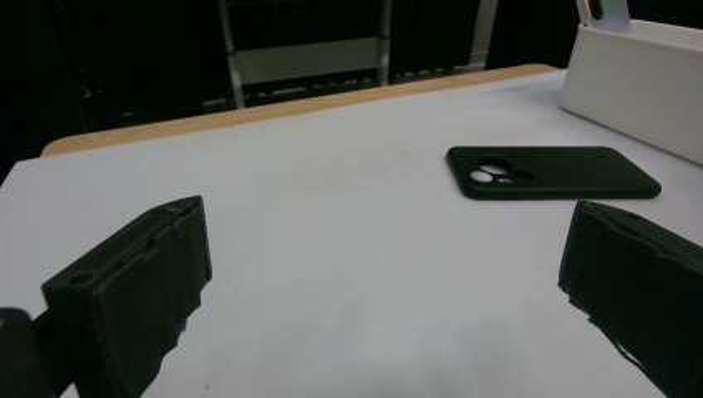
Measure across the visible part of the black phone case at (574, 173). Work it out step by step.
True span ≈ 16.7 cm
Edge pixels: (455, 173), (645, 173)
Apparent span = 645 - 455 = 190 px
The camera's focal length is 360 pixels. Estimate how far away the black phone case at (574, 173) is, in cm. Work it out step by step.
Depth = focal length * true span / apparent span = 360 * 16.7 / 190 = 31.6 cm
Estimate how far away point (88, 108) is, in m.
1.310
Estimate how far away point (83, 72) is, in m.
1.605
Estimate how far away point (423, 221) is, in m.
0.269
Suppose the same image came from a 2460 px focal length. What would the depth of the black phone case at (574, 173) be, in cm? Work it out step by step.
Depth = focal length * true span / apparent span = 2460 * 16.7 / 190 = 216.2 cm
